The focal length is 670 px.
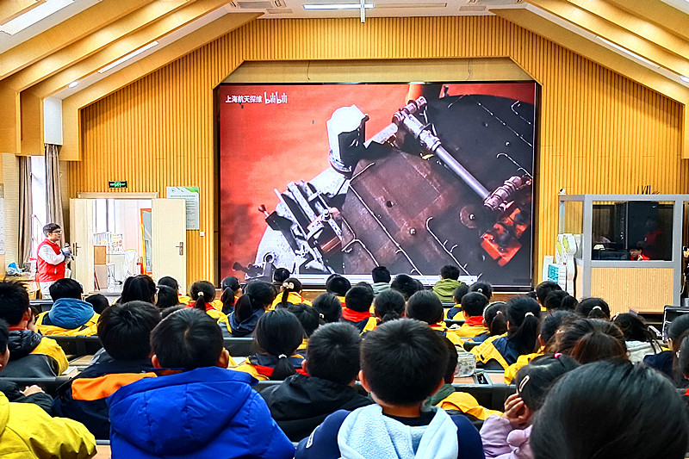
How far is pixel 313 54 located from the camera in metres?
11.3

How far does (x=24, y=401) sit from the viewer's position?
261 cm

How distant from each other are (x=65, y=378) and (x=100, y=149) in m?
9.05

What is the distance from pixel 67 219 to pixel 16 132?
2.38 m

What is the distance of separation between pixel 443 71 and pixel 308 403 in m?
9.62

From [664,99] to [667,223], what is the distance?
3.02 m

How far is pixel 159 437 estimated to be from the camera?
6.13 ft

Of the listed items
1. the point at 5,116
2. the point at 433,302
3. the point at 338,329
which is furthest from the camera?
the point at 5,116

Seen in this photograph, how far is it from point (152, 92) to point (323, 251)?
399cm

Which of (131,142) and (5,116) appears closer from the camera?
(5,116)

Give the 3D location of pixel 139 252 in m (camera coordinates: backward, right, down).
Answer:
(-11.93, -3.64, 0.41)

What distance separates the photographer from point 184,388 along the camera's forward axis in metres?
1.93

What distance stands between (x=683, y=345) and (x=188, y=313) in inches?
81.3

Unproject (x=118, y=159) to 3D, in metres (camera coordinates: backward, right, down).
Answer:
(-11.62, -3.90, -1.20)

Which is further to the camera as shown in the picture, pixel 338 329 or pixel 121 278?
pixel 121 278

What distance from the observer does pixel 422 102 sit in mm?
11211

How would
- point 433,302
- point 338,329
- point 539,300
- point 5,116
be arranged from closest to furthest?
point 338,329, point 433,302, point 539,300, point 5,116

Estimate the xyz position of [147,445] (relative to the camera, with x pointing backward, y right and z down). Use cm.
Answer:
(-190, -55, 61)

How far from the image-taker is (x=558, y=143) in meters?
11.3

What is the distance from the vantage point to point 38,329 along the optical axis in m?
4.89

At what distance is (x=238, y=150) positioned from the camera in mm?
11445

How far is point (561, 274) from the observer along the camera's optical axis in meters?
9.99

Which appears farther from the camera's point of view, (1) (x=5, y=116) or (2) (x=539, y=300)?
(1) (x=5, y=116)
